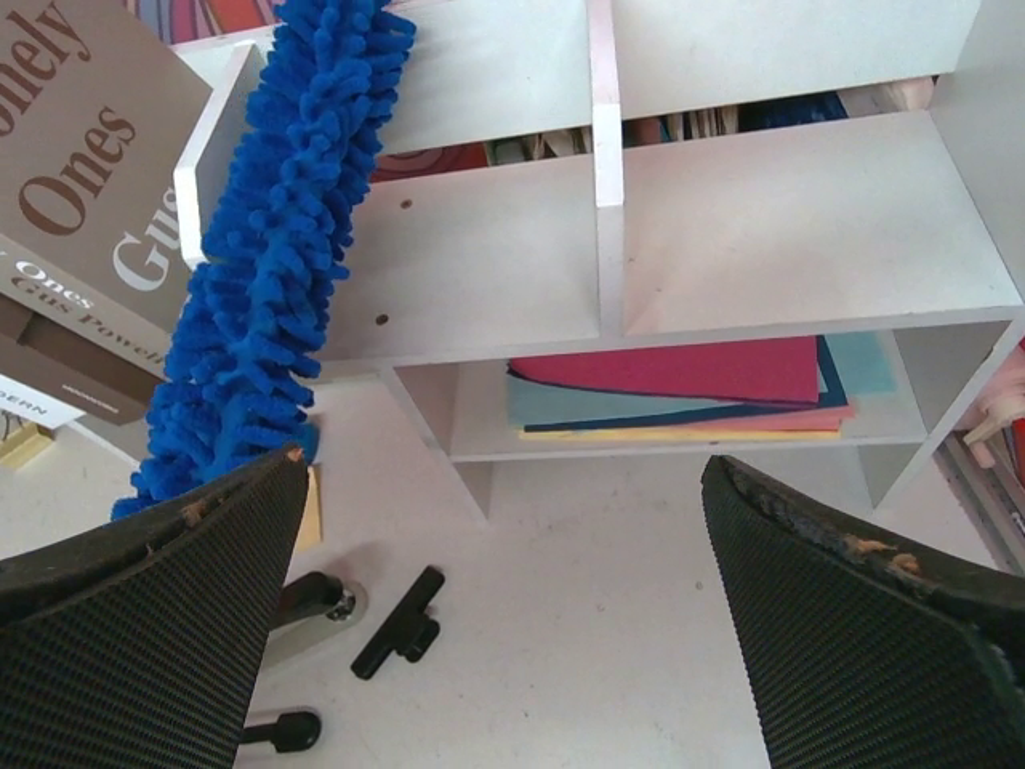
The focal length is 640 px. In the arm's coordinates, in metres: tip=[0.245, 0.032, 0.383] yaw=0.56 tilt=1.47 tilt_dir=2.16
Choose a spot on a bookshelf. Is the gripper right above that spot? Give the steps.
Bookshelf: at (876, 223)
Going straight down, the gripper lands at: (619, 702)
Offset right in the picture ≈ 0.167 m
Offset up in the picture ≈ 0.189 m
Picture right, in the arm's axes = (cos(yaw), sin(yaw)) = (cos(0.56), sin(0.56)) = (0.847, 0.531)
Picture up, in the arm's axes = (-sin(yaw), cos(yaw)) = (-0.531, 0.847)
Move = offset right × picture right + offset up × picture up = 0.167 × (0.847, 0.531) + 0.189 × (-0.531, 0.847) = (0.041, 0.249) m
New position = tip + move = (0.245, 0.032) + (0.041, 0.249) = (0.286, 0.281) m
Length of the move = √(0.041² + 0.249²) = 0.252 m
Lined up (within 0.02 m)? 0.252 ≥ 0.02, so no
